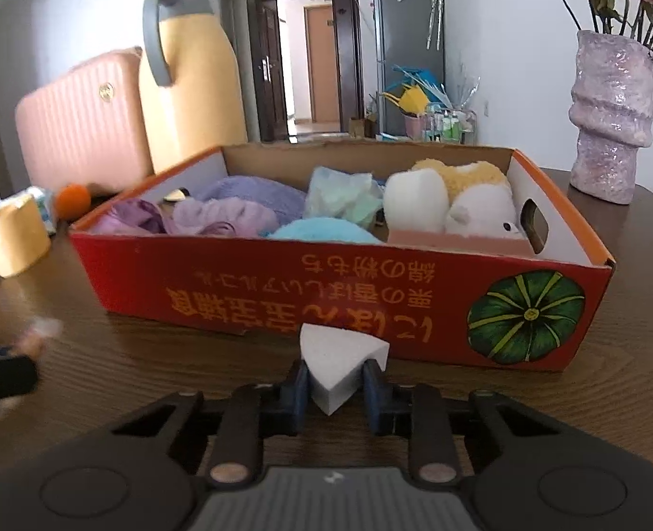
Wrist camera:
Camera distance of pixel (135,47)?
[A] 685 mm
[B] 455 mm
[B] 455 mm

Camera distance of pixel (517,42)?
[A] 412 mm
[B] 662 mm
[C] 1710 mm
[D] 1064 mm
[D] 1064 mm

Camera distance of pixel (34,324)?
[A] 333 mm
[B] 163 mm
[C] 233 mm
[C] 233 mm

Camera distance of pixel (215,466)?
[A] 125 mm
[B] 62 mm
[B] 62 mm

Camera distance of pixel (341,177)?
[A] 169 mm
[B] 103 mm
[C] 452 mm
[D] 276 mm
[D] 276 mm

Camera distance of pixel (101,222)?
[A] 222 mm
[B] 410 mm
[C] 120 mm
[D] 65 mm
[A] 222 mm

